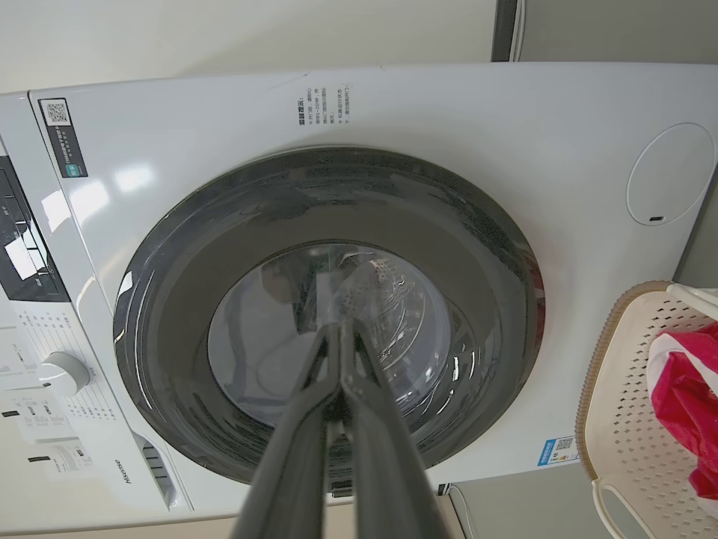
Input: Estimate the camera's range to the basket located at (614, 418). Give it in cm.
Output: ~46.9 cm
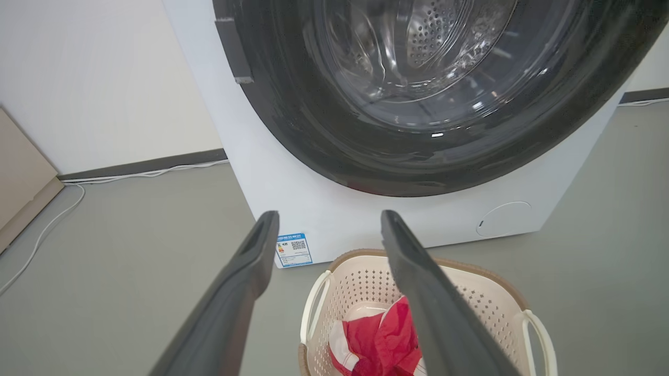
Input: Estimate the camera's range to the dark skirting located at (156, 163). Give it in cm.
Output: ~101.2 cm
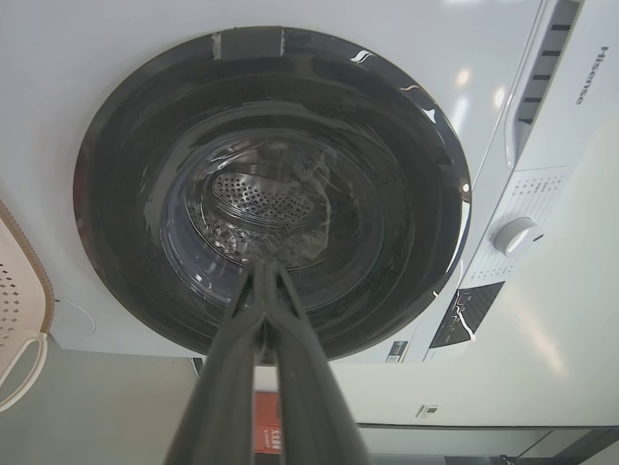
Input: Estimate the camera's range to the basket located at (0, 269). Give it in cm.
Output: ~37.5 cm
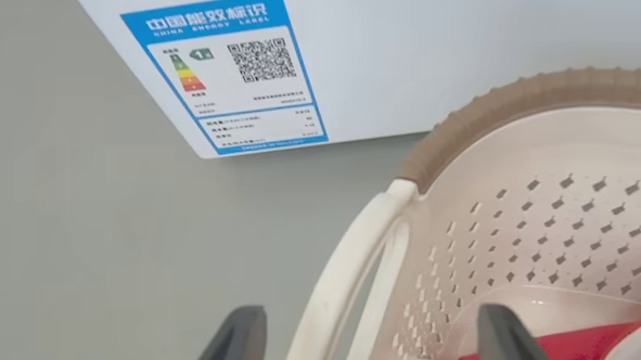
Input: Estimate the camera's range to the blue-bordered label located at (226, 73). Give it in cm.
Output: ~29.4 cm
